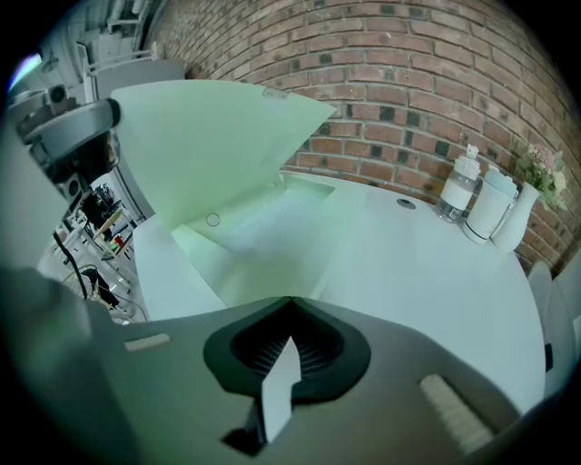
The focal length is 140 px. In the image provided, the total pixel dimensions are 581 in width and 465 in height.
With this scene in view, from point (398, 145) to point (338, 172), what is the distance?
217 millimetres

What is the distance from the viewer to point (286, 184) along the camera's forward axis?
0.38 metres

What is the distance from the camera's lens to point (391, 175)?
1.193ft

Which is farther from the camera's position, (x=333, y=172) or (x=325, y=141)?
(x=333, y=172)

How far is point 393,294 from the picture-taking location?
0.15m

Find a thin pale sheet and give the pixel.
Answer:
(282, 383)

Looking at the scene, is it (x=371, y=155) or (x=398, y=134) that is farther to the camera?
(x=371, y=155)

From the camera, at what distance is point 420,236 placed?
8.76 inches

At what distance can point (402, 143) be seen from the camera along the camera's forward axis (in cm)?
29.1

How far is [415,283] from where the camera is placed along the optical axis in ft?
0.51

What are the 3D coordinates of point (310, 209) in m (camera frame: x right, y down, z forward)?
(0.041, -0.047, 0.310)

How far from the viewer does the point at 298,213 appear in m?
0.30

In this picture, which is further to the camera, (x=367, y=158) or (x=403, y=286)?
(x=367, y=158)

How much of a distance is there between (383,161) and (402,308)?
0.41 m

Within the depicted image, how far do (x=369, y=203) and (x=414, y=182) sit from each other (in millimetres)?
198

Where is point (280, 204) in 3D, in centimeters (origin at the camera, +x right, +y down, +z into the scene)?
(-3.0, -6.2, 33.4)

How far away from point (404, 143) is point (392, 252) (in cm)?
33.3

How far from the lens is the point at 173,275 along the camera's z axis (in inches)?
7.60
